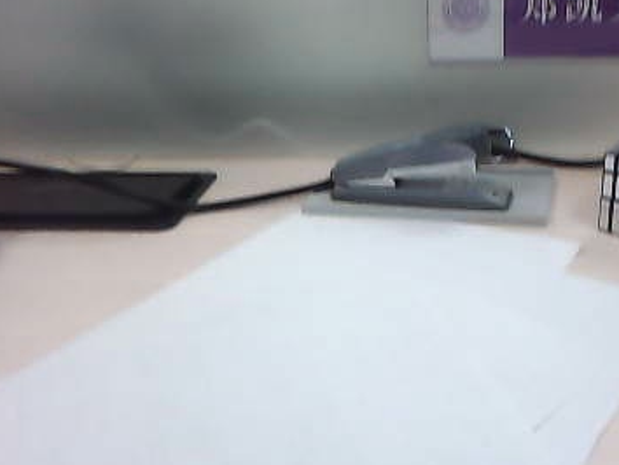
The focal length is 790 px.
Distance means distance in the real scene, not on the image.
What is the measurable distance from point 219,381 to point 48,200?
0.977 feet

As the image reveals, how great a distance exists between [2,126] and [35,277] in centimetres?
26.6

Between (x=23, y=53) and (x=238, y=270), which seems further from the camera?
(x=23, y=53)

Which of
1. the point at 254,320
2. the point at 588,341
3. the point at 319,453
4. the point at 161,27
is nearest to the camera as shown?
the point at 319,453

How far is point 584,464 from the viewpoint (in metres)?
0.328

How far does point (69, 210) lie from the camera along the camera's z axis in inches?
24.42

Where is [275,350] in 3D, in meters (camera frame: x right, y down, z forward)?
(-0.018, 0.063, 0.432)

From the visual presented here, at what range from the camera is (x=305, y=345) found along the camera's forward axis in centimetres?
43.2

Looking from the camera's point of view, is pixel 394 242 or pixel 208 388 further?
pixel 394 242

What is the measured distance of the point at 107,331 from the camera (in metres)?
0.467

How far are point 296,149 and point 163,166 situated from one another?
117 millimetres

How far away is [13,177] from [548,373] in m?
0.494

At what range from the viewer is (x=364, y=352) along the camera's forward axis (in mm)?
420

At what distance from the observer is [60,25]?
0.698 m

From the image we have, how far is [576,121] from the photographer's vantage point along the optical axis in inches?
24.72

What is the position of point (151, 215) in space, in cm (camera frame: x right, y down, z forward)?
(-11.5, -1.2, 60.0)

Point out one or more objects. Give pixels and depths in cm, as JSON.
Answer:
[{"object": "frosted divider", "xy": [173, 48], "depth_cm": 68.8}, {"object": "purple name plate", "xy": [551, 4], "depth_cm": 58.6}, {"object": "grey stapler", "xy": [427, 172], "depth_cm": 56.7}]

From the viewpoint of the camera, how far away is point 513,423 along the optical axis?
1.168ft
